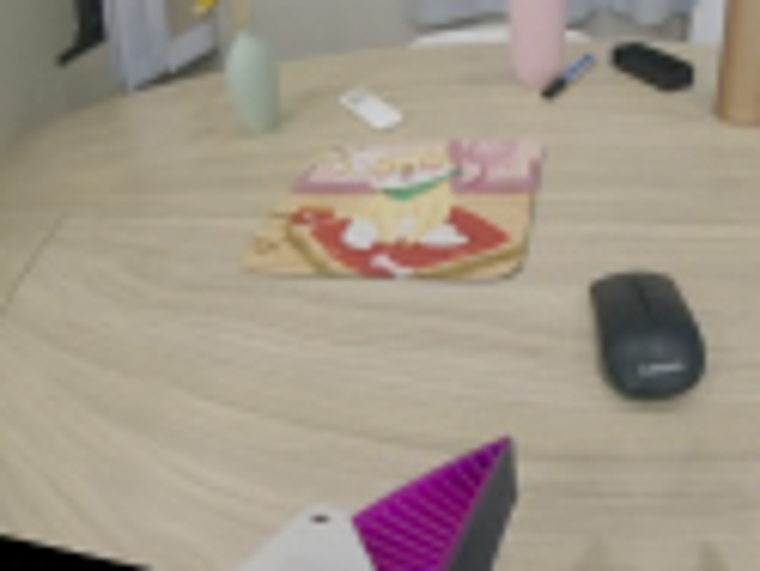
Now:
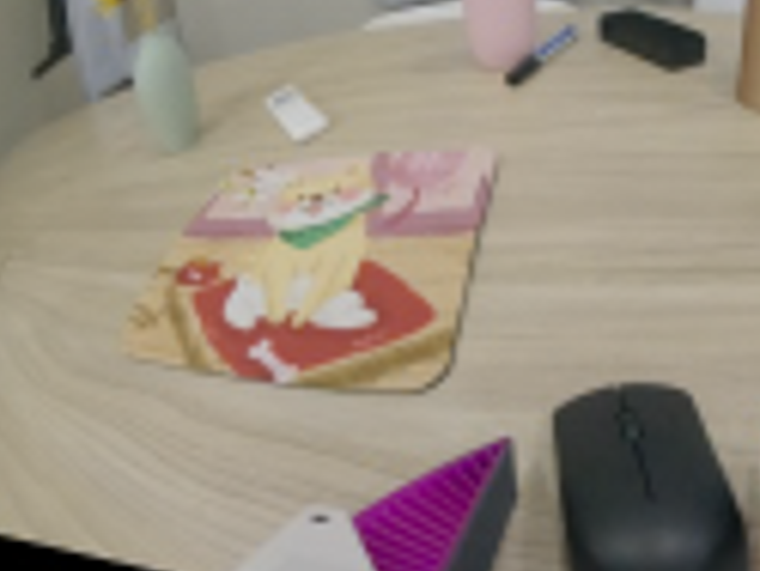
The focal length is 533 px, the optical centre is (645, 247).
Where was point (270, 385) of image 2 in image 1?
[392, 280]
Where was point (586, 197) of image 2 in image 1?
[606, 174]
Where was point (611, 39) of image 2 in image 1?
[620, 65]
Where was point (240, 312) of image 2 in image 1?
[358, 239]
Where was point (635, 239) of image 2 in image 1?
[639, 200]
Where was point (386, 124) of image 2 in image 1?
[451, 122]
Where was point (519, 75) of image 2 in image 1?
[551, 91]
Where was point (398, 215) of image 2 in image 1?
[473, 181]
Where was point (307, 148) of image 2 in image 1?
[389, 135]
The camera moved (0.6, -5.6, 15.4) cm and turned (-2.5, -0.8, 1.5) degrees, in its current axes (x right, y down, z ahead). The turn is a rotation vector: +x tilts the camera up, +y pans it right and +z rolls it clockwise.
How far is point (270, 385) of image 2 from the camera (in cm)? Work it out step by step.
In image 1: (392, 280)
Lens distortion: too large to triangulate
Estimated depth ~ 21.0 cm
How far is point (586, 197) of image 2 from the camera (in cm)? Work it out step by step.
In image 1: (606, 174)
Lens distortion: small
Without the rotation = (606, 174) rotated by (2.5, 0.8, -1.5) degrees = (611, 151)
Parallax in y = 151 - 197 = -46 px
Pixels from centre = 151 - 247 = -96 px
Depth = (focal length * move down - pixels from centre * move ahead) / parallax = (533 * (-5.6) - (-96) * 15.4) / (-46) = (-2984.8 - (-1478.4)) / (-46) = -1506.4 / (-46) = 32.7 cm
